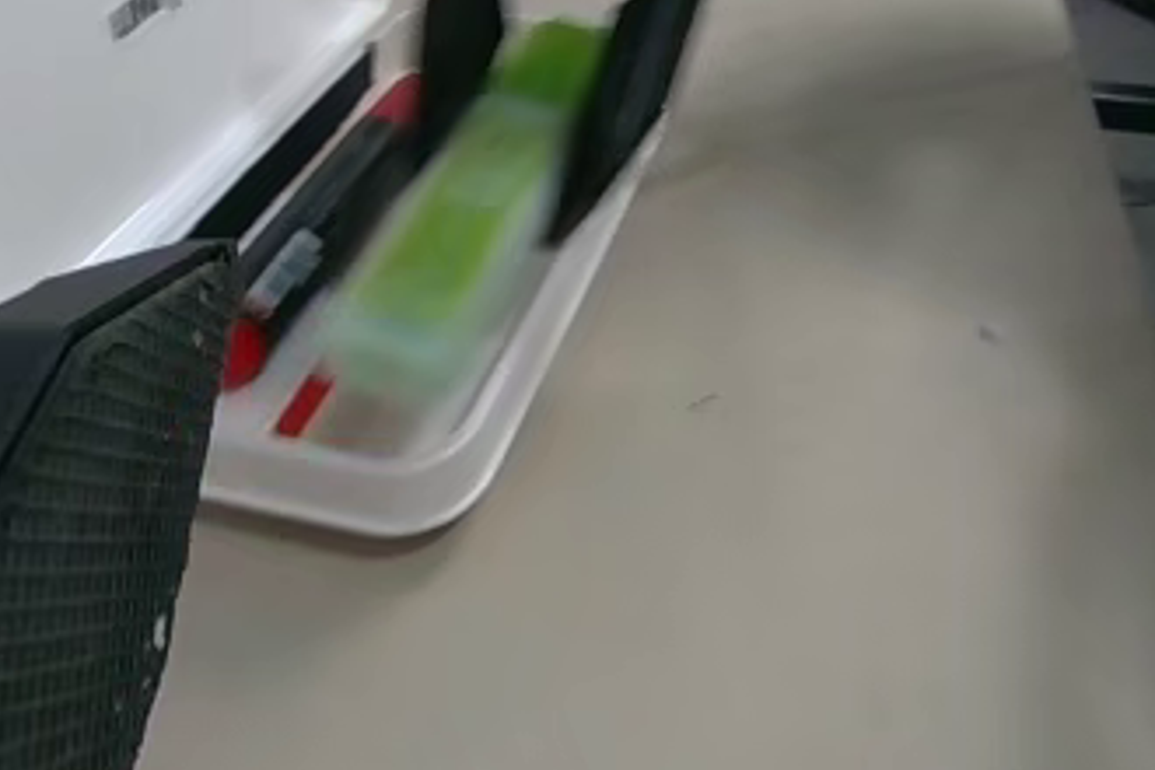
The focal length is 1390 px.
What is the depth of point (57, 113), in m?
0.243
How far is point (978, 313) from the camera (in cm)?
29.8
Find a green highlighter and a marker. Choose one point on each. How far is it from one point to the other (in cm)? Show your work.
Green highlighter: pixel (418, 320), depth ≈ 24.3 cm
Marker: pixel (341, 204), depth ≈ 30.1 cm
Gap across the image ≈ 3.2 cm
Depth gap = 30.1 - 24.3 = 5.8 cm
Straight-line distance = √(gap across the image² + depth gap²) = √(3.2² + 5.8²) = 6.6 cm
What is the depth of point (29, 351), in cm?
7.4
